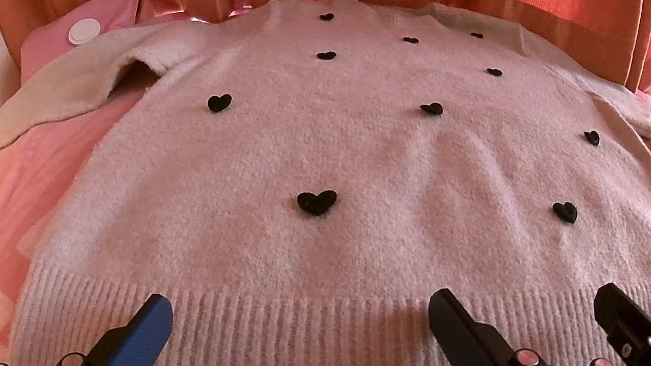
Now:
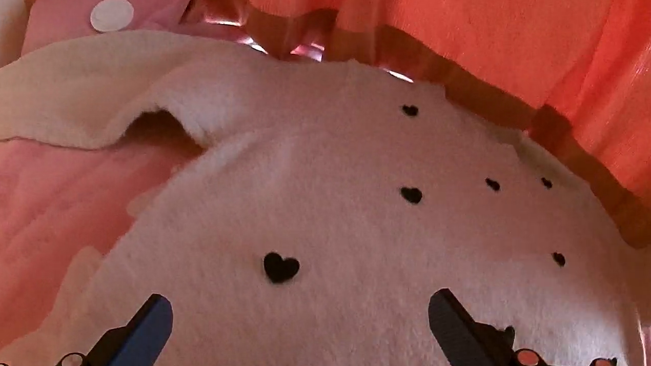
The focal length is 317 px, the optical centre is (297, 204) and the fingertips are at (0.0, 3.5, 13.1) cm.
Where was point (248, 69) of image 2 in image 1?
[194, 32]
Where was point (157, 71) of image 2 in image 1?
[126, 49]
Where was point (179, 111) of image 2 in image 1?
[143, 57]
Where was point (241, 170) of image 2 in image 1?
[193, 76]
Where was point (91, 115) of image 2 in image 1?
[86, 93]
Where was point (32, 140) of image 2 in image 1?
[46, 121]
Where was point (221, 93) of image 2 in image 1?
[173, 44]
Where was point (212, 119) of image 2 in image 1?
[169, 59]
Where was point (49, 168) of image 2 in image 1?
[63, 131]
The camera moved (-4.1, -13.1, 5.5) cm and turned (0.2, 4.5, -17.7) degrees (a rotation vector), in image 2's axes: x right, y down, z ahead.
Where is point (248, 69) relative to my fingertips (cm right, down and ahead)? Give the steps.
Match in image 1: (194, 32)
Lens distortion: too large to triangulate
Depth by eye ≈ 32.0 cm
Right of the camera ≈ -5.3 cm
Down from the camera ≈ -14.7 cm
Offset = (right, down, depth) − fingertips = (-5.3, -14.7, 32.0) − (0.0, 3.5, 13.1) = (-5.3, -18.2, 18.9) cm
If I closed now, would that point be between the fingertips? no
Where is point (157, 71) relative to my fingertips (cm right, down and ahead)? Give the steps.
Match in image 1: (126, 49)
Lens distortion: too large to triangulate
Depth by eye ≈ 28.1 cm
Right of the camera ≈ -14.3 cm
Down from the camera ≈ -13.6 cm
Offset = (right, down, depth) − fingertips = (-14.3, -13.6, 28.1) − (0.0, 3.5, 13.1) = (-14.3, -17.1, 15.0) cm
If I closed now, would that point be between the fingertips? no
